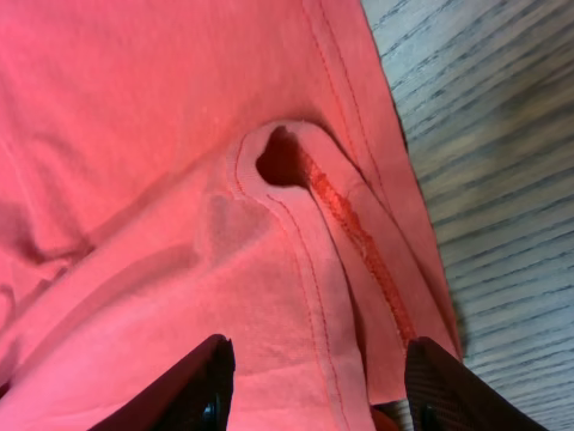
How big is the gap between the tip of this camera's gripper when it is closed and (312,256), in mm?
66

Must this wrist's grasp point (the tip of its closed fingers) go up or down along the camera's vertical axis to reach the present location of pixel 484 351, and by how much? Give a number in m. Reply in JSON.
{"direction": "down", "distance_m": 0.020}

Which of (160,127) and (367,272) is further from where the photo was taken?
(160,127)

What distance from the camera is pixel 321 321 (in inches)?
6.62

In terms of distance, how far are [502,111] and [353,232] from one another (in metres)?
0.07

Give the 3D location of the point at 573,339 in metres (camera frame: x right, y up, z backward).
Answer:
(0.106, -0.046, -0.134)

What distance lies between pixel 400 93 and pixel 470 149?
3.0 cm

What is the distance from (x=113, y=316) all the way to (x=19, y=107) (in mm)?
118

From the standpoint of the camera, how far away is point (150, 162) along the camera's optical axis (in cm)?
18.3

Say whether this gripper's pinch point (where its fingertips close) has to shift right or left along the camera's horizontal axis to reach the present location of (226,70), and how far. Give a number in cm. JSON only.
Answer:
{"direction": "left", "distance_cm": 3.1}

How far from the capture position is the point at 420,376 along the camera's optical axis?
8.1cm

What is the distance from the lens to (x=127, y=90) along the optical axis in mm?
174

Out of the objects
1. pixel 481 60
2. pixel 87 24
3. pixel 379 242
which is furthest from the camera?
pixel 87 24

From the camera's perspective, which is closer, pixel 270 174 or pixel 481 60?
pixel 481 60

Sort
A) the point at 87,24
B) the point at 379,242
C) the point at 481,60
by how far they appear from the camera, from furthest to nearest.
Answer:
the point at 87,24
the point at 379,242
the point at 481,60

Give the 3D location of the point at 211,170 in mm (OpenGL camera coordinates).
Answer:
(-32, 19, -168)

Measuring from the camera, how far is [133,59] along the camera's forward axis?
167mm

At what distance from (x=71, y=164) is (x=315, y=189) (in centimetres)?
13.2

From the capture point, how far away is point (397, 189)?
14.0 centimetres

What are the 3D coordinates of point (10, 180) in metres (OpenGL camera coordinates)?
(-0.152, 0.019, -0.225)

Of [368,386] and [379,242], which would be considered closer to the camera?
[379,242]

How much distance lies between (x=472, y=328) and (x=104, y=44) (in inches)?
7.60

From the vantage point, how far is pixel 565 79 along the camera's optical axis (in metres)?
0.11

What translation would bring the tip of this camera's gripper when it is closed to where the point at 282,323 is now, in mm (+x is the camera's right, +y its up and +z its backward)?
(-9, -15, -83)

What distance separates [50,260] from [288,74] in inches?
7.13

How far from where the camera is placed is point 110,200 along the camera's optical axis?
0.661 feet

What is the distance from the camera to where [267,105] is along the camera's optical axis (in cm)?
15.1
